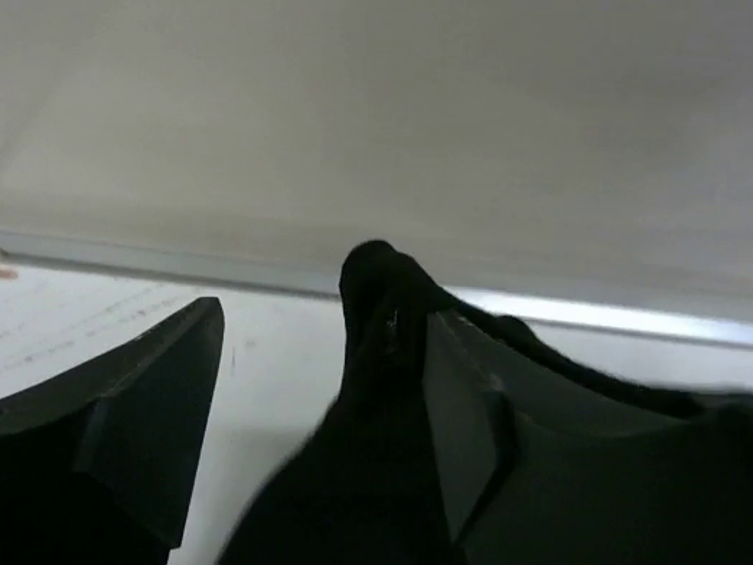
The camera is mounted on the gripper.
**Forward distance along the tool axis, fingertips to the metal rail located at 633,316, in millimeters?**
168 mm in the pointing direction.

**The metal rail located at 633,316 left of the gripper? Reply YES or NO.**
NO

